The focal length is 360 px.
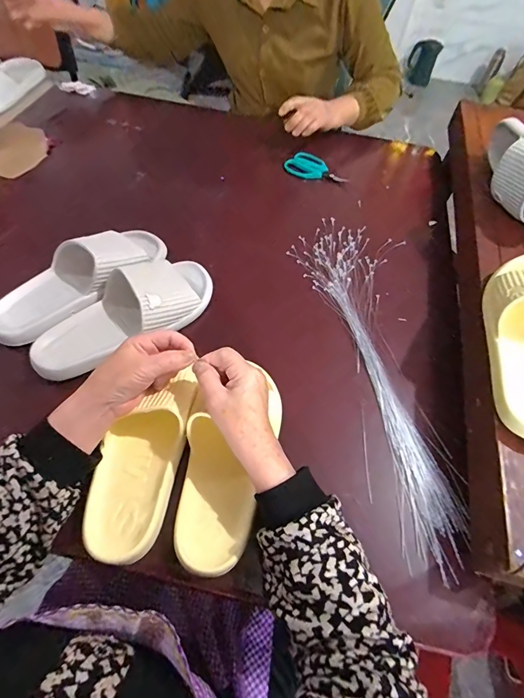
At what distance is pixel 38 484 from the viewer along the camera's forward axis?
13.26 inches

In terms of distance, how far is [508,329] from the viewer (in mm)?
446

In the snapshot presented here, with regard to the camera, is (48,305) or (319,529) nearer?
(319,529)

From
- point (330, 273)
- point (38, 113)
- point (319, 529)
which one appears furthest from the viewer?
point (38, 113)

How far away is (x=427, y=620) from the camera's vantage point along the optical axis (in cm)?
37.4

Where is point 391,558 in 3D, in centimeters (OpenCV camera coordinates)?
(14.1, 22.7, 39.3)

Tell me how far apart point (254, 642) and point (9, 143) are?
3.413 feet

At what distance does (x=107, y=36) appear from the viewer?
1.019 meters

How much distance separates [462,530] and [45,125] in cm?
108.7

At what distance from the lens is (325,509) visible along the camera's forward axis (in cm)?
34.1

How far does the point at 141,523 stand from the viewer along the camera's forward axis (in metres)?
0.379

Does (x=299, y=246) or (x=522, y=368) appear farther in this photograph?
(x=299, y=246)

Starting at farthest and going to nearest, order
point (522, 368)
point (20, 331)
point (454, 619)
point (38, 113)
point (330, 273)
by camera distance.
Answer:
point (38, 113) → point (330, 273) → point (20, 331) → point (522, 368) → point (454, 619)

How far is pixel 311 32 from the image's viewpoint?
34.31 inches

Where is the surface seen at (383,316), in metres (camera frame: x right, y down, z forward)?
(0.196, -0.053, 0.583)

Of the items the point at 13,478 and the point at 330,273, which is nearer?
the point at 13,478

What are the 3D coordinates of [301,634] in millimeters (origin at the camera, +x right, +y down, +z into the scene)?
(34, 243, 307)

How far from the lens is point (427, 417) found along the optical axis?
0.491 metres

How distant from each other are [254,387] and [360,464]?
0.185 meters

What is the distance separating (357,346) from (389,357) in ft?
0.163

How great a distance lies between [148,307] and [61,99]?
0.776m

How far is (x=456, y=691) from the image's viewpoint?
0.926 m

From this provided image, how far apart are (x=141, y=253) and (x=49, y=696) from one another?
51.2cm
